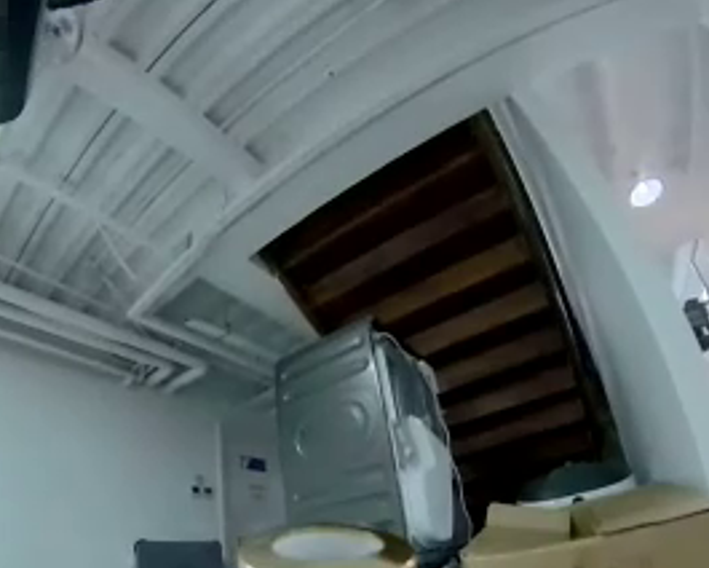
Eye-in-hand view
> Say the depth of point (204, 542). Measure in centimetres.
216
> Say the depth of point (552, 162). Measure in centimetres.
142
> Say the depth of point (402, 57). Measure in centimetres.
164
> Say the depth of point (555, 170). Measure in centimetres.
145
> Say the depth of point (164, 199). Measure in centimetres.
200
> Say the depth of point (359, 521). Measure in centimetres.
112
